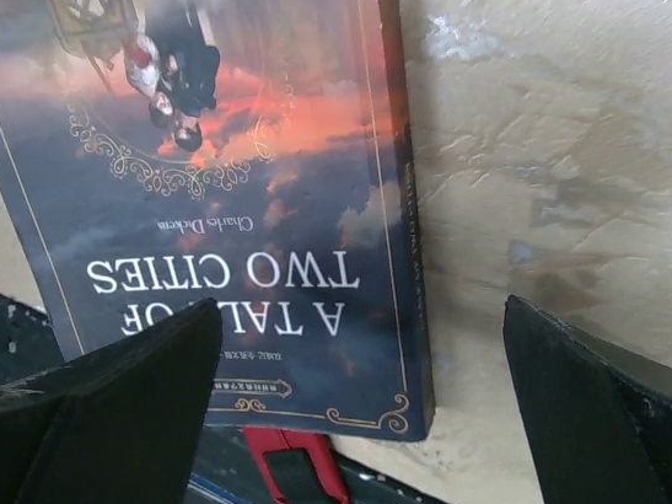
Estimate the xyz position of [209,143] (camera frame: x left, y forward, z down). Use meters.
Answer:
(0.041, 0.159, -0.035)

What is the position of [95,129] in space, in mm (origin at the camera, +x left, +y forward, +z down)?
(82, 169, -42)

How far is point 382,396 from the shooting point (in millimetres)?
174

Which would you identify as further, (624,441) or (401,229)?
(401,229)

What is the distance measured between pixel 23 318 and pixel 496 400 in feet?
0.921

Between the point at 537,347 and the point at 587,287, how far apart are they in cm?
4.2

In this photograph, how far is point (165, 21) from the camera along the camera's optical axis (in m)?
0.149

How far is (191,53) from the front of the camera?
150 mm

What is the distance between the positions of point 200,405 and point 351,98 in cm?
9.4

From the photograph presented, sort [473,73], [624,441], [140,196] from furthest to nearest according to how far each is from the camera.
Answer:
1. [140,196]
2. [473,73]
3. [624,441]

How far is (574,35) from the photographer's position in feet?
0.404

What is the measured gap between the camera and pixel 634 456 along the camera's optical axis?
7.4 cm

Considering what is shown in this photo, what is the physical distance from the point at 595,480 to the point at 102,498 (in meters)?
0.088

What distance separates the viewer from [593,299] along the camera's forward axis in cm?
14.5

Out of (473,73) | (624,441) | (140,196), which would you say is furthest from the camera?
(140,196)

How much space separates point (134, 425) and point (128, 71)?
0.114 meters

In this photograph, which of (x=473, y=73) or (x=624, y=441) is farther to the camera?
(x=473, y=73)

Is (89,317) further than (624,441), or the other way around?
(89,317)

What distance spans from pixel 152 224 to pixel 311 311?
6.5 centimetres

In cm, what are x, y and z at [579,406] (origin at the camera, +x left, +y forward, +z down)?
(-4.9, 9.4, 3.1)

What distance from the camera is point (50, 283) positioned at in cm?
19.7

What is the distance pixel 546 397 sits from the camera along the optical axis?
111 millimetres

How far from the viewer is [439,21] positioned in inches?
5.41
